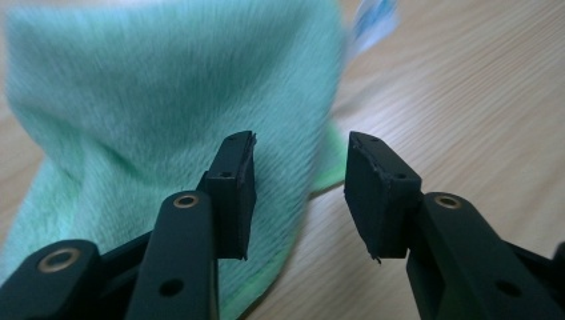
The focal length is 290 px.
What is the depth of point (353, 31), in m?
0.16
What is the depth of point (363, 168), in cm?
8.6
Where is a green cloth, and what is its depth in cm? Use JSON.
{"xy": [161, 110], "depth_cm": 11.5}
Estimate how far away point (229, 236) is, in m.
0.08
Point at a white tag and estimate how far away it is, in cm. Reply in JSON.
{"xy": [375, 22], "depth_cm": 16.6}
